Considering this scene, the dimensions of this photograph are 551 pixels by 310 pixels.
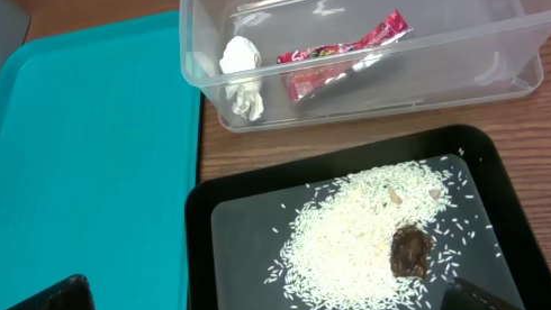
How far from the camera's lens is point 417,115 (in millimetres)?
366

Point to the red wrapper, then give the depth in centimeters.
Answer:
[341,54], 28.7 centimeters

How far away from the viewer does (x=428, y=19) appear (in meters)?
0.403

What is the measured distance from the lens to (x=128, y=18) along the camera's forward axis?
1.681 feet

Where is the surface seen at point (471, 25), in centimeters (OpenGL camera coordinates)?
(20.5, 13.6, -38.9)

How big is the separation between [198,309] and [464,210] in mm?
243

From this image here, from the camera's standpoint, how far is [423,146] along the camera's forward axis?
329 mm

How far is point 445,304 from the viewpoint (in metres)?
0.094

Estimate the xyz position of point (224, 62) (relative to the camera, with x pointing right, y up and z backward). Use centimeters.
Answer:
(-5.5, 9.8, -38.8)

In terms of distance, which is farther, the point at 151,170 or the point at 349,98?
the point at 151,170

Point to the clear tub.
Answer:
(538, 29)

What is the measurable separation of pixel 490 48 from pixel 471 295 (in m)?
0.285

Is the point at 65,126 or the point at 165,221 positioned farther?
the point at 65,126

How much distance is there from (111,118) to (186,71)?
0.183m

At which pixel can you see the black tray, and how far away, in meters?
(244,298), 0.324 meters

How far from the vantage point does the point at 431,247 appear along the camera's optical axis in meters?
0.310

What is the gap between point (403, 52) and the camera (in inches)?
11.44

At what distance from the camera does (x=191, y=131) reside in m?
0.405

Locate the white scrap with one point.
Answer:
[243, 65]

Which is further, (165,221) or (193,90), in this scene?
(193,90)

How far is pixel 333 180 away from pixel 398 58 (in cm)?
12.3
